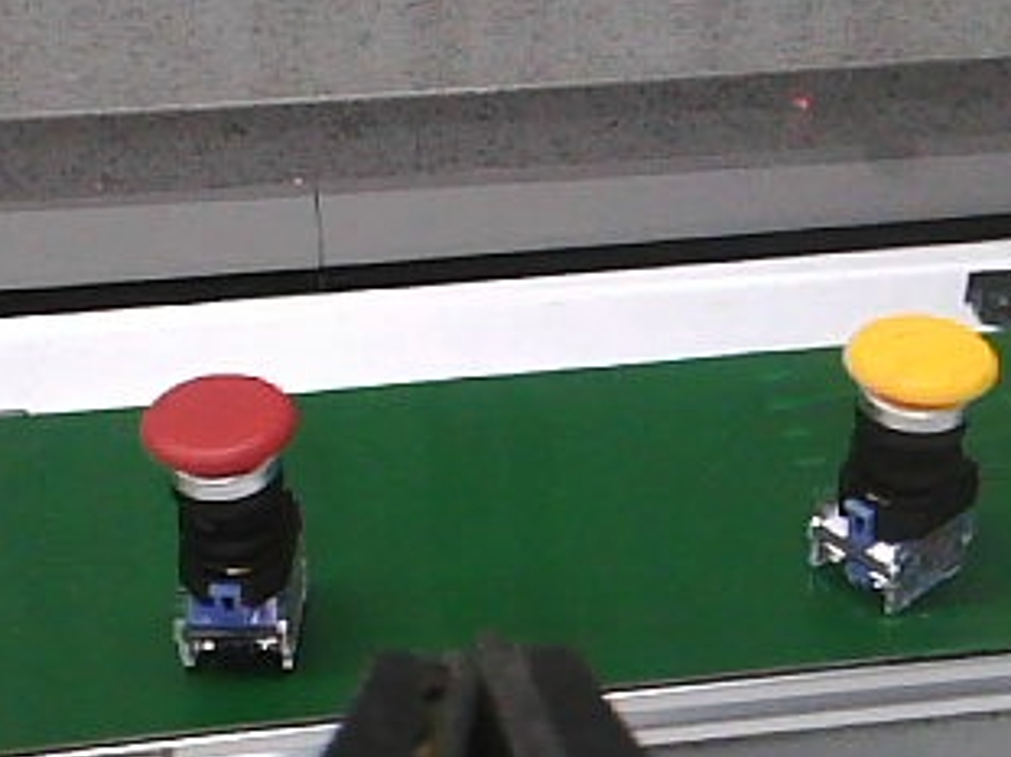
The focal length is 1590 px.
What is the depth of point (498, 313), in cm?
69.4
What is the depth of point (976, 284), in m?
0.681
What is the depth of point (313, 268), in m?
0.714
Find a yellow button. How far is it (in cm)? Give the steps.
Location: (911, 362)
Edges: (846, 362), (996, 362)
Size in the image = 996 − 846 = 150 px
Actual size ≈ 3.7 cm
Depth = focal length × actual size ÷ size in the image = 1590 × 3.7 ÷ 150 = 39.2 cm
